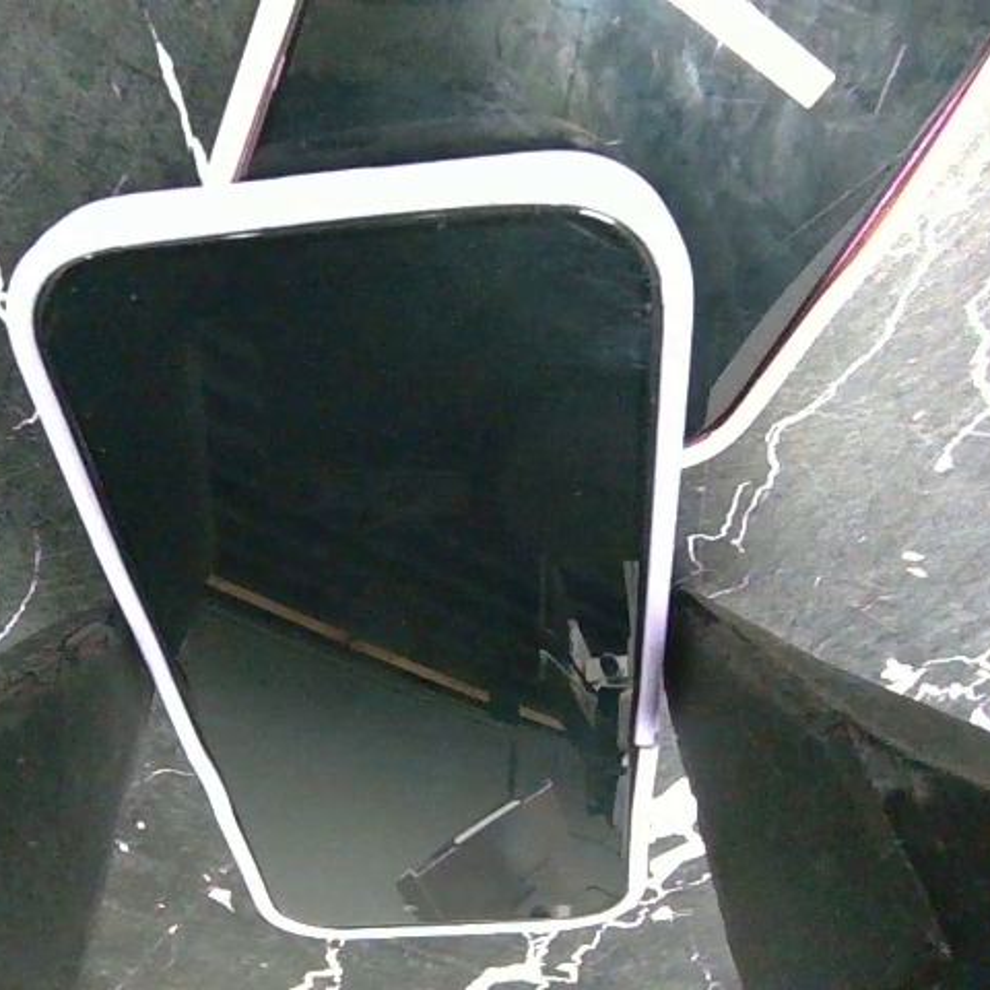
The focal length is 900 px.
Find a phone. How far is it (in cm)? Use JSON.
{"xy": [353, 361], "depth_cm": 10.7}
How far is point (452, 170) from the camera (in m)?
0.096
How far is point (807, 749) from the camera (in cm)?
9.3
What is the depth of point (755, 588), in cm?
14.8
